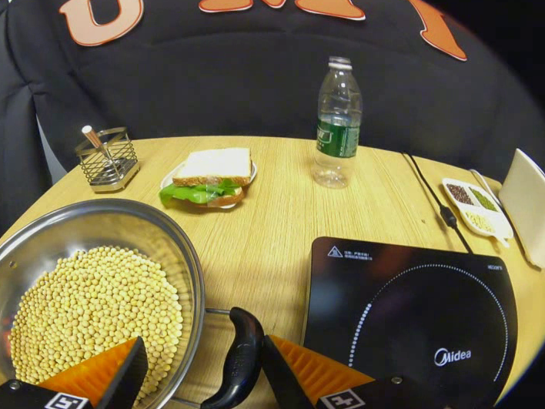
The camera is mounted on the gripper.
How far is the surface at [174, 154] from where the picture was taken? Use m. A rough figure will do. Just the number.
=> 0.50
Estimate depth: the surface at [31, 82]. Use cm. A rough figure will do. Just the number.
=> 41
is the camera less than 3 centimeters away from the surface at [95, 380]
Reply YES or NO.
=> NO
